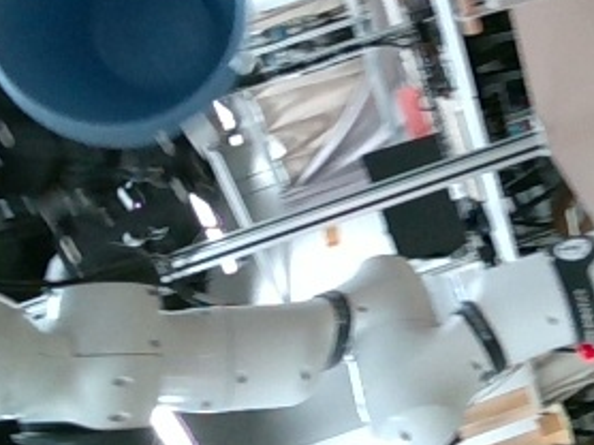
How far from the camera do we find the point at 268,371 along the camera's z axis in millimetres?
719

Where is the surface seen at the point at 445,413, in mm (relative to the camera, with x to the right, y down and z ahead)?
(158, 201, 867)

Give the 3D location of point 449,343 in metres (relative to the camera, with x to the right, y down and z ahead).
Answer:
(0.165, 0.129, 0.880)

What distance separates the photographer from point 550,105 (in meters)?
1.377

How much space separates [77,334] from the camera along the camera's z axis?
0.562 meters

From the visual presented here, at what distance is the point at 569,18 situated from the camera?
1064 millimetres

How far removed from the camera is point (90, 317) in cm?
56.6

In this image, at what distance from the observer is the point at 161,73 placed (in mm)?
270

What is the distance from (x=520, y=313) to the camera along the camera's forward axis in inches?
35.09

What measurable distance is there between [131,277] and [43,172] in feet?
0.834

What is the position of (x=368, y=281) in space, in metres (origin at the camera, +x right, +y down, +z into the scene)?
(0.081, 0.064, 0.909)

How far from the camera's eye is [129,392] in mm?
582

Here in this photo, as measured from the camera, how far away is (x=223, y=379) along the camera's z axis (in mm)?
679

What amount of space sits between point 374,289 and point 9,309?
0.476m
